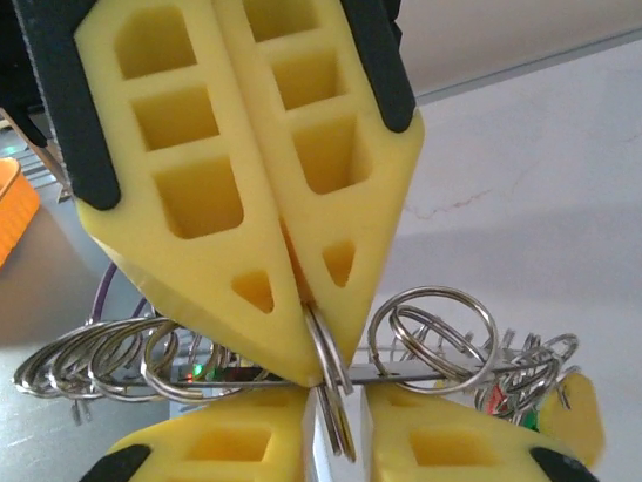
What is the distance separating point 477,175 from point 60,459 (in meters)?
0.493

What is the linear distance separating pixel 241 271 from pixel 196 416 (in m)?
0.028

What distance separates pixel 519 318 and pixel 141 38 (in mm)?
394

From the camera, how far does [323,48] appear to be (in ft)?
0.223

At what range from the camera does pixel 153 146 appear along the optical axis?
2.69 inches

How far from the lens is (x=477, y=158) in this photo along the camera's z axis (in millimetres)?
537

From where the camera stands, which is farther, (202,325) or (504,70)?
(504,70)

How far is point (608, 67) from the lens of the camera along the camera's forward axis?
0.601 m

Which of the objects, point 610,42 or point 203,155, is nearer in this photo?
point 203,155

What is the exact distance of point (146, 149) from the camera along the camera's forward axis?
0.208ft

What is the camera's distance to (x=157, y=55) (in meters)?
0.070

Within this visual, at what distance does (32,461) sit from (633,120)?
27.93 inches

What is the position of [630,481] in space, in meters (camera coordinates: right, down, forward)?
(0.204, 0.159, 0.300)

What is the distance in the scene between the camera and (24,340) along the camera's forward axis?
49.9cm

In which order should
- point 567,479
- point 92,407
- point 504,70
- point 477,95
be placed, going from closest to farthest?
1. point 567,479
2. point 92,407
3. point 477,95
4. point 504,70

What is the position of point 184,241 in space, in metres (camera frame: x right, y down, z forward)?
(-0.018, 0.000, 0.061)

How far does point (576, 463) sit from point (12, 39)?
0.393ft

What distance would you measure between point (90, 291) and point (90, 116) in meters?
0.525

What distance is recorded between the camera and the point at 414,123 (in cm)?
6.8

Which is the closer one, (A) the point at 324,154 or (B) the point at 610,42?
(A) the point at 324,154

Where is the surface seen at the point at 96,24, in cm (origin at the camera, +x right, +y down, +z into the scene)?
(-3.1, -3.0, 6.4)

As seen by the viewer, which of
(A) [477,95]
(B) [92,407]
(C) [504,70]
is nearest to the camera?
(B) [92,407]

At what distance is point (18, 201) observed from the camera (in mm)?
610
